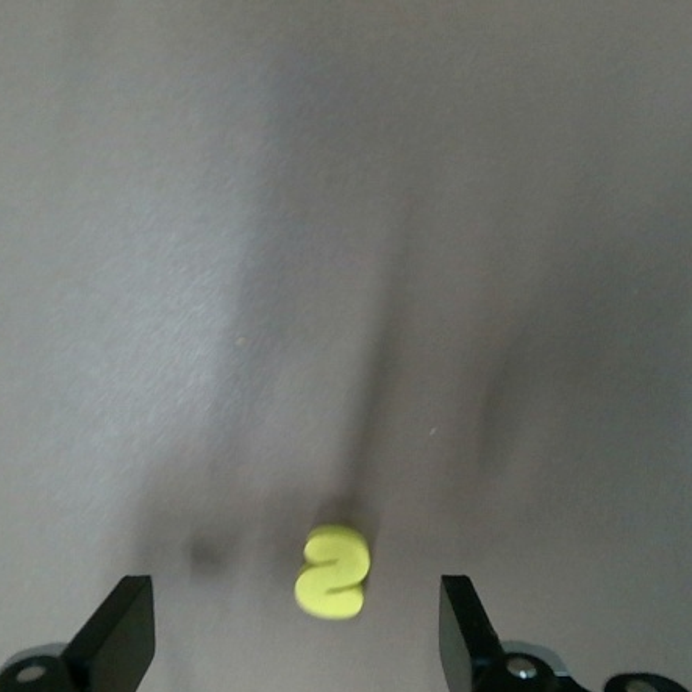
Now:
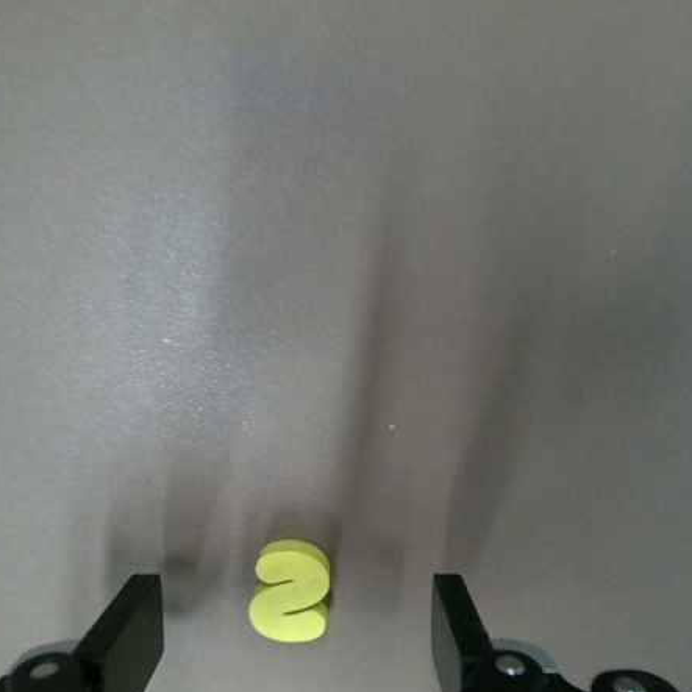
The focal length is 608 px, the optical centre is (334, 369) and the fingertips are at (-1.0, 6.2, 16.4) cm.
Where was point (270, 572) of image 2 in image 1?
[317, 553]
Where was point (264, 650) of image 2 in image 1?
[309, 624]
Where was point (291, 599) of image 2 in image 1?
[334, 578]
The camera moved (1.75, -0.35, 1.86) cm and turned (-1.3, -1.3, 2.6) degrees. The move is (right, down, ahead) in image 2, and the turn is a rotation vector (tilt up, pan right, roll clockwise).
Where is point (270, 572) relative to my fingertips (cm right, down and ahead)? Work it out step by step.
Same point in image 1: (317, 553)
Lens distortion: small
With the camera's turn undone = (317, 553) rotated by (1.3, 1.3, -2.6) degrees = (339, 538)
Shift in x = 339 - 270 = 69 px
Pixels from centre = 339 - 334 = 5 px
Depth = (focal length * move right - pixels from centre * move ahead) / shift = (608 * 1.75 - 5 * 1.86) / 69 = (1064 - 9.3) / 69 = 1054.7 / 69 = 15.3 cm
Right of the camera = (x - centre x) * depth / focal length = (270 - 334) * 15.3 / 608 = -1.6 cm
Down from the camera = (y - centre y) * depth / focal length = (572 - 369) * 15.3 / 608 = 5.1 cm
Offset = (right, down, depth) - fingertips = (-1.6, 5.1, 15.3) - (-1.0, 6.2, 16.4) = (-0.6, -1.1, -1.1) cm
Is that point where the fingertips would close? maybe
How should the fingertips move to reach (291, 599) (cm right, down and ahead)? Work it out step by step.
Same point in image 1: (334, 578)
Lens distortion: small
With the camera's turn undone = (334, 578) rotated by (1.3, 1.3, -2.6) degrees = (357, 562)
Shift in x = 357 - 291 = 66 px
Pixels from centre = 357 - 334 = 23 px
Depth = (focal length * move right - pixels from centre * move ahead) / shift = (608 * 1.75 - 23 * 1.86) / 66 = (1064 - 42.78) / 66 = 1021.22 / 66 = 15.5 cm
Right of the camera = (x - centre x) * depth / focal length = (291 - 334) * 15.5 / 608 = -1.1 cm
Down from the camera = (y - centre y) * depth / focal length = (599 - 369) * 15.5 / 608 = 5.9 cm
Offset = (right, down, depth) - fingertips = (-1.1, 5.9, 15.5) - (-1.0, 6.2, 16.4) = (-0.1, -0.3, -0.9) cm
Is that point where the fingertips would close? yes
